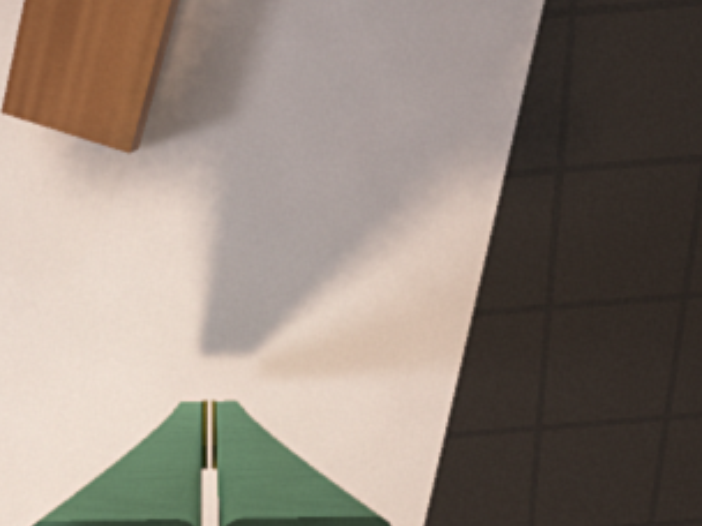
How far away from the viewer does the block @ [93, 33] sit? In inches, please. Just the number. 4.0
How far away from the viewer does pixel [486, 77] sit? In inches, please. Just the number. 5.5
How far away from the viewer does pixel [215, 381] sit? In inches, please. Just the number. 5.6
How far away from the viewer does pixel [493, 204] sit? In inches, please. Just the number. 5.8
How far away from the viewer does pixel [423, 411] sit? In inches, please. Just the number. 6.3
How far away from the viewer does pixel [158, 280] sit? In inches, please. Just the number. 5.2
